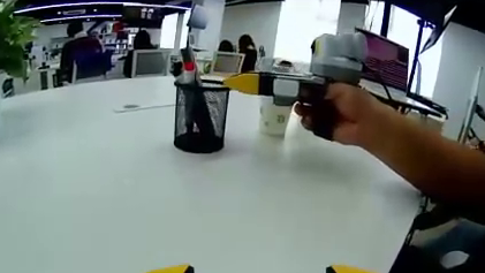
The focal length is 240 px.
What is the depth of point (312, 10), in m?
4.628
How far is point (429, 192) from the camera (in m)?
0.300
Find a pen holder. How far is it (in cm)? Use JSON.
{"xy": [201, 106], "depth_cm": 33.0}
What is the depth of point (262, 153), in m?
0.389
